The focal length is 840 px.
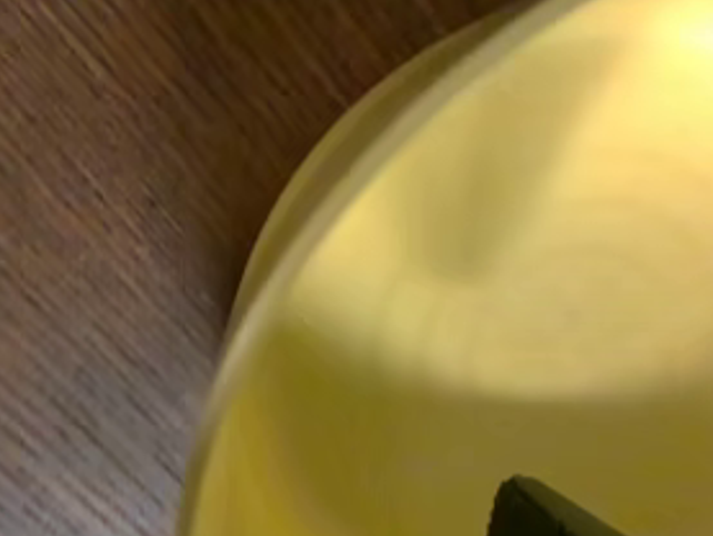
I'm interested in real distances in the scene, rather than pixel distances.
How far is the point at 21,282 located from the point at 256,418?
0.036m

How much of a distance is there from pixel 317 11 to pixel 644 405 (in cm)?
7.7

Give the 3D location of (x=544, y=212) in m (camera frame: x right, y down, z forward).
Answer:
(0.024, -0.008, 0.119)

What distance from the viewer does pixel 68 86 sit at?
3.88 inches

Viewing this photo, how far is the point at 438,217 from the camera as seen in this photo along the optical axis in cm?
11.5

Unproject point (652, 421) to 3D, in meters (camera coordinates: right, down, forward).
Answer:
(0.043, 0.023, 0.137)

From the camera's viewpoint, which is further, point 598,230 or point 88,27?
point 598,230

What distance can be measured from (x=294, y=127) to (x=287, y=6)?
15 millimetres

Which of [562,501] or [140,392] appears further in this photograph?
[140,392]

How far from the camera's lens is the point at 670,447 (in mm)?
138

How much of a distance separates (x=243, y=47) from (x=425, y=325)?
4.7 centimetres

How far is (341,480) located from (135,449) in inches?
1.18

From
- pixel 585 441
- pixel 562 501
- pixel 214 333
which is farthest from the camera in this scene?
pixel 585 441

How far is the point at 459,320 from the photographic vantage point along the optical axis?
0.404 feet

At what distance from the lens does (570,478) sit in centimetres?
13.7

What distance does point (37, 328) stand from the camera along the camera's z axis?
0.356 feet

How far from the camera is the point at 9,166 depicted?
0.328 ft

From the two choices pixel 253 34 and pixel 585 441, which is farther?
pixel 585 441

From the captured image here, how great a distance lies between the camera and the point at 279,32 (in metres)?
0.103

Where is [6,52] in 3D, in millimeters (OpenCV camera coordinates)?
(-42, -26, 95)

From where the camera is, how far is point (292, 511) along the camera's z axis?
11.6 centimetres

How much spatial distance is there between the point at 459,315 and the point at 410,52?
38 mm

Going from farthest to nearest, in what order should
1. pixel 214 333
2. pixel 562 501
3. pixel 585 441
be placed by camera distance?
pixel 585 441 > pixel 214 333 > pixel 562 501
